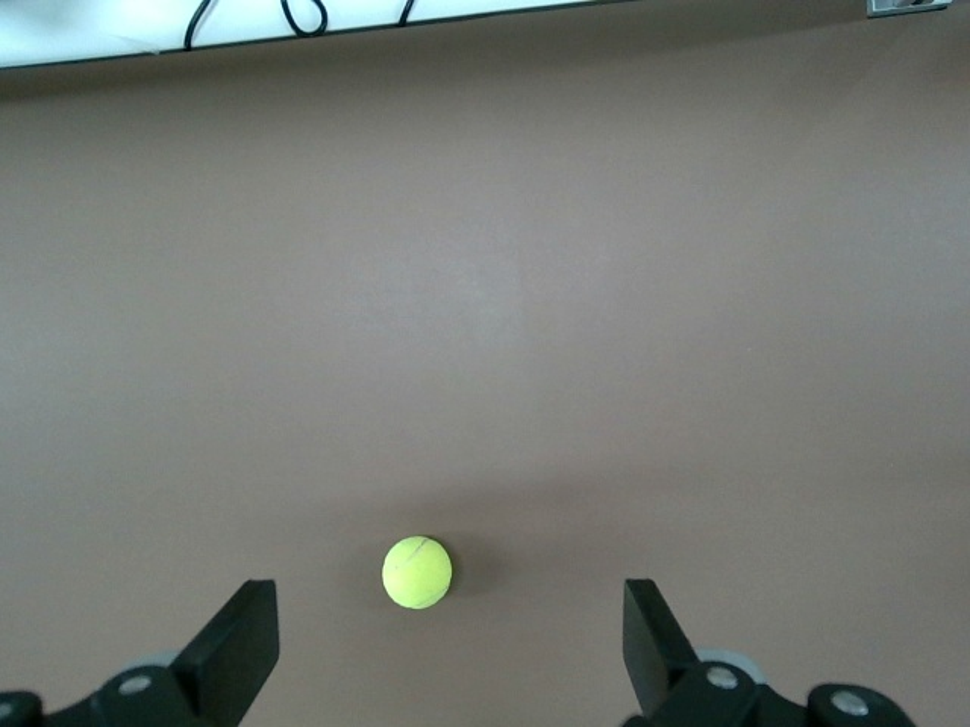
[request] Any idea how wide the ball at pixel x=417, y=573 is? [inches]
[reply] About 2.6 inches
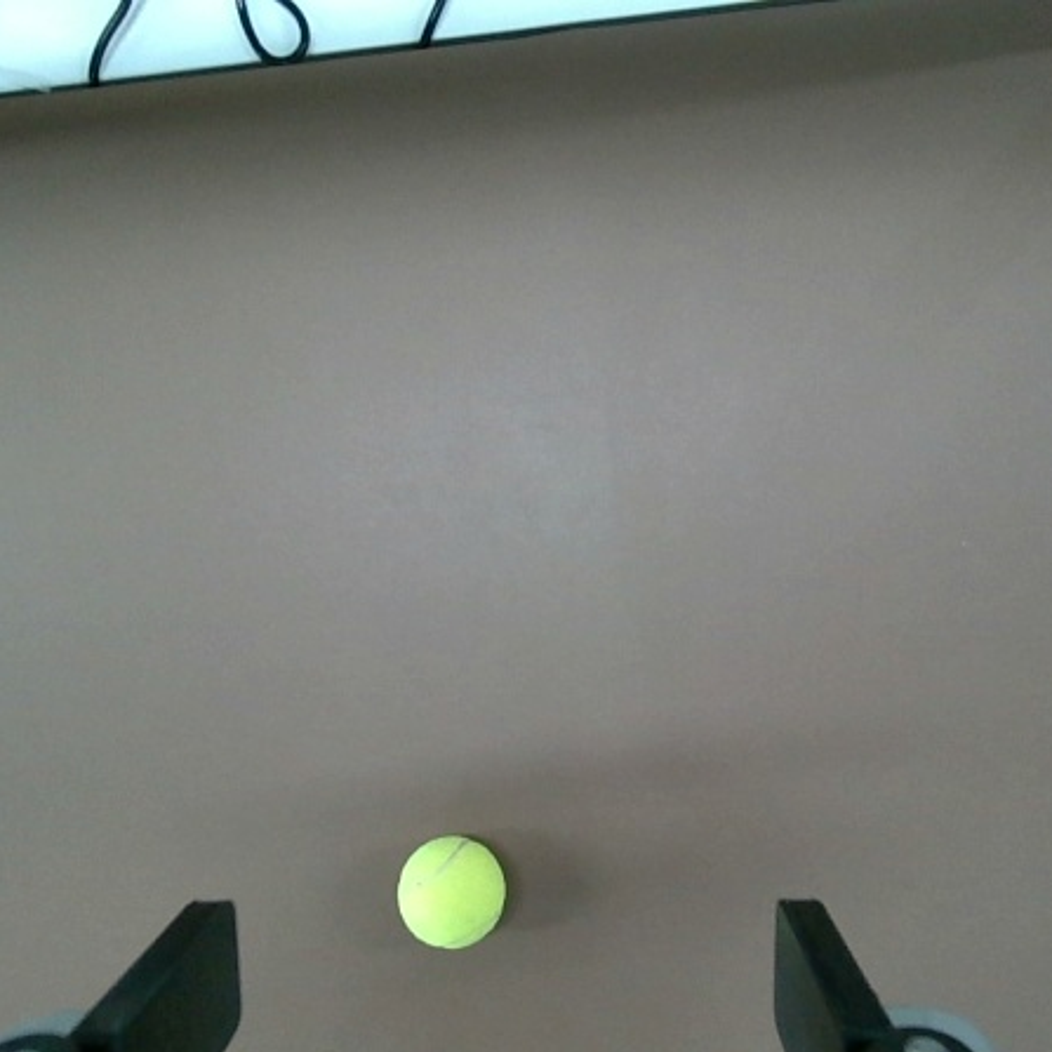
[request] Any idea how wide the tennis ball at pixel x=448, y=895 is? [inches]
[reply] About 2.7 inches
